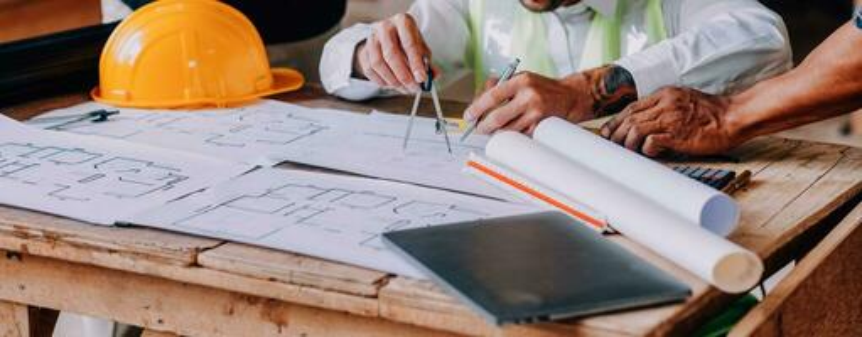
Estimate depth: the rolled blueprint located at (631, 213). Approximately 2.06m.
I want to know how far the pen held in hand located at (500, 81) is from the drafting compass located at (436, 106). Approximately 0.11m.
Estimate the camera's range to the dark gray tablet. Approximately 1.93m.
